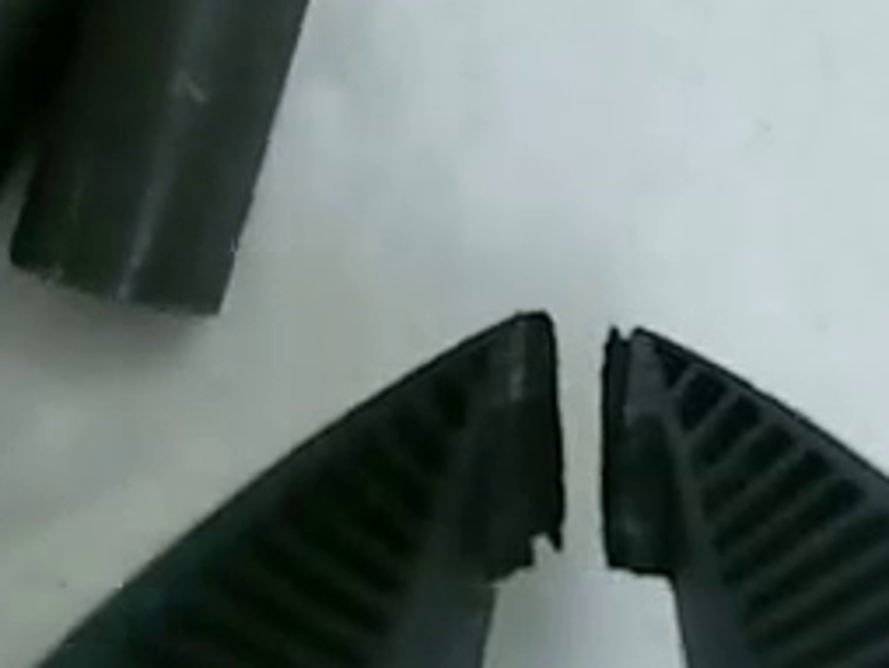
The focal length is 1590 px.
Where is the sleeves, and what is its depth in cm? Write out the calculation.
Location: (173, 89)
Edge pixels: (71, 63), (272, 124)
Span in the image = √((272 − 71)² + (124 − 63)²) = 210 px
Real span ≈ 1.7 cm
Distance from the camera = focal length × real span / span in the image = 1590 × 1.7 / 210 = 12.9 cm
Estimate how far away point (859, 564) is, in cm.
9.8
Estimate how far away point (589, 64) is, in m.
0.147
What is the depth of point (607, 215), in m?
0.145
